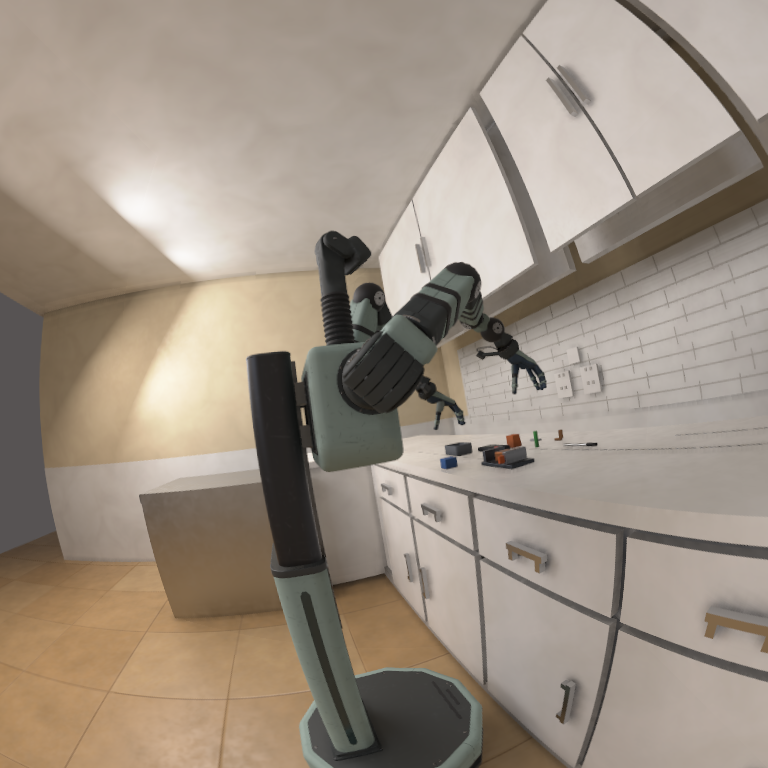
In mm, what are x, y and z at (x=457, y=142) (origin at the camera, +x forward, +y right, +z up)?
(1569, 426, 1400)

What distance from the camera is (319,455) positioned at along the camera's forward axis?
1.886 feet

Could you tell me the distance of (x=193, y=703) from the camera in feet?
2.541

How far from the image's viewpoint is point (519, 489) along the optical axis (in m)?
0.683

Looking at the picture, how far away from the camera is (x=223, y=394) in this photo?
286.9 centimetres

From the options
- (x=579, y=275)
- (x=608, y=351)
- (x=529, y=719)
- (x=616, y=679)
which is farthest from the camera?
(x=579, y=275)

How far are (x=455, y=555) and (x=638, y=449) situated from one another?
0.675 metres

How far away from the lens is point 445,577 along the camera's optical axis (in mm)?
1114

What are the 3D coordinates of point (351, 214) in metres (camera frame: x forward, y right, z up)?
(2.413, -0.256, 1.335)

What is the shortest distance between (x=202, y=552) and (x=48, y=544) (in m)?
3.409

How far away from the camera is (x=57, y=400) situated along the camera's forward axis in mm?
2302

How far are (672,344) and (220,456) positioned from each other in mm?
3386

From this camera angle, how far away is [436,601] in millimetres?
1218

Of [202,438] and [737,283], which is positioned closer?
[737,283]

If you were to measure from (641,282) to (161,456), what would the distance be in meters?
3.801

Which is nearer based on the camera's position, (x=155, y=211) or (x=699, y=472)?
(x=699, y=472)

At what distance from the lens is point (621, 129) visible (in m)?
0.676

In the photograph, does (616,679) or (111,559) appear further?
(111,559)

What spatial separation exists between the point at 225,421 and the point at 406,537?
208.9 cm

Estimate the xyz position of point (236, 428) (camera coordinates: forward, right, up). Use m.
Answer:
(2.862, -1.351, -0.407)

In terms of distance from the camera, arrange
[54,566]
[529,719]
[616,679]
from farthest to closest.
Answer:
1. [54,566]
2. [529,719]
3. [616,679]

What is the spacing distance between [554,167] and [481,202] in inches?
21.00

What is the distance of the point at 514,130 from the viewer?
1140 millimetres
